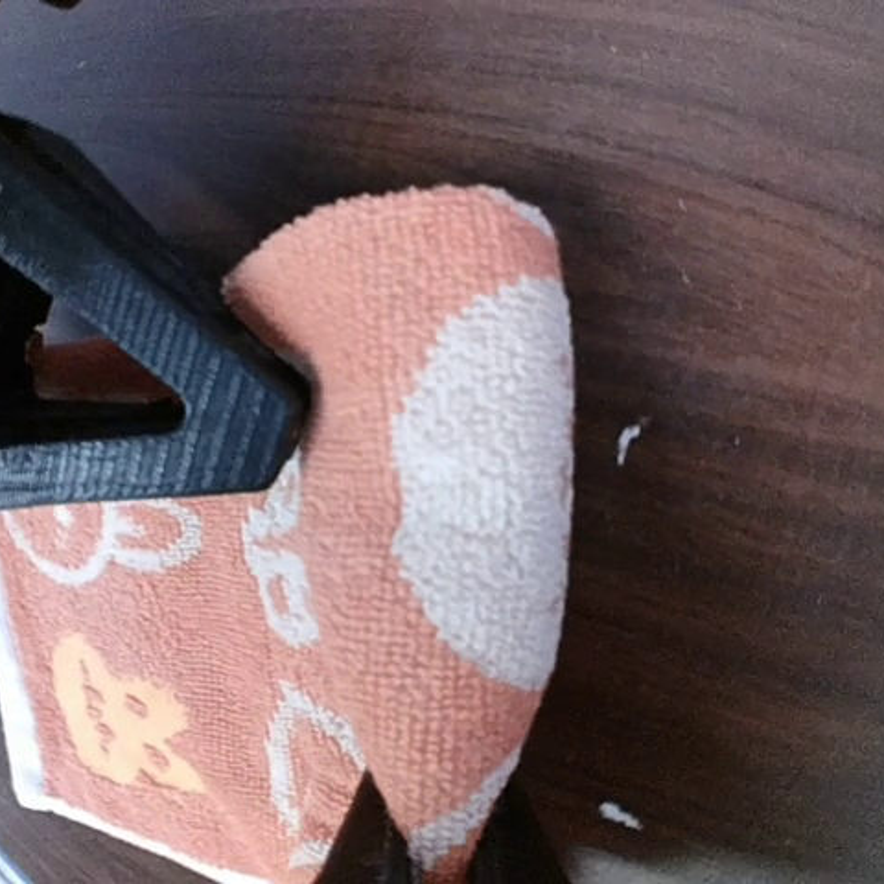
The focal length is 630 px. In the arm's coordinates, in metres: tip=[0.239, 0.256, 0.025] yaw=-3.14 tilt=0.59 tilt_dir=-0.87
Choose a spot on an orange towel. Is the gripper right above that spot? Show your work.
Orange towel: at (210, 658)
Going straight down, the gripper lands at: (476, 733)
Error right in the image: about -0.052 m
Error up in the image: about 0.011 m
Image right, in the arm's axes = (cos(yaw), sin(yaw)) = (cos(-3.14), sin(-3.14)) = (-1.000, -0.002)
Image up, in the arm's axes = (-sin(yaw), cos(yaw)) = (0.002, -1.000)
Move = error right * image right + error up * image up = -0.052 * (-1.000, -0.002) + 0.011 * (0.002, -1.000) = (0.052, -0.011) m
Goal = tip + move = (0.239, 0.256) + (0.052, -0.011) = (0.291, 0.245) m
Length of the move = sqrt(0.052^2 + (-0.011)^2) = 0.053 m
Lined up (within 0.02 m)? 0.053 >= 0.02, so no
